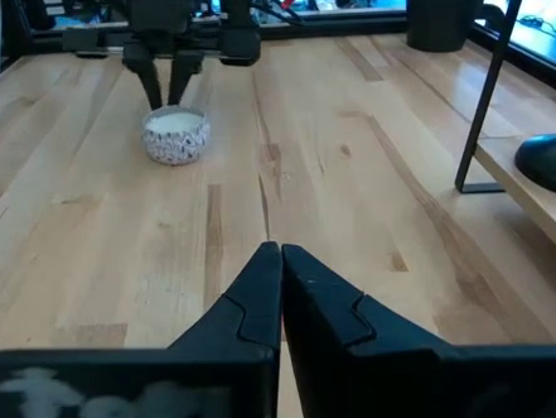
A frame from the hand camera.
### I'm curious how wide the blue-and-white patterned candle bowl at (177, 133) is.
6.1 centimeters.

